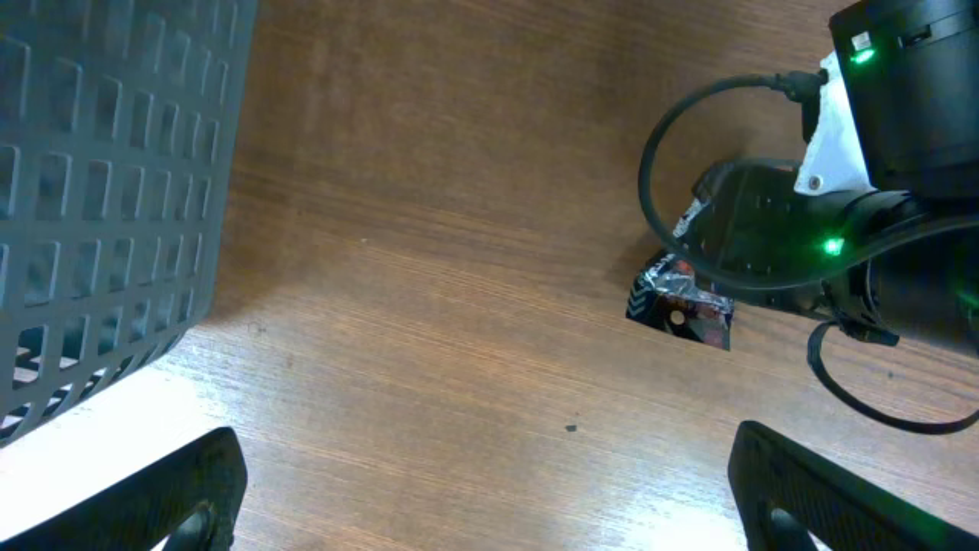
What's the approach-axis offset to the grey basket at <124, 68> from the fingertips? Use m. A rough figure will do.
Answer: approx. 0.17 m
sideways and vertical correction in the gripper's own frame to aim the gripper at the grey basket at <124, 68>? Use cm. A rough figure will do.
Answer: 17 cm to the left; 6 cm up
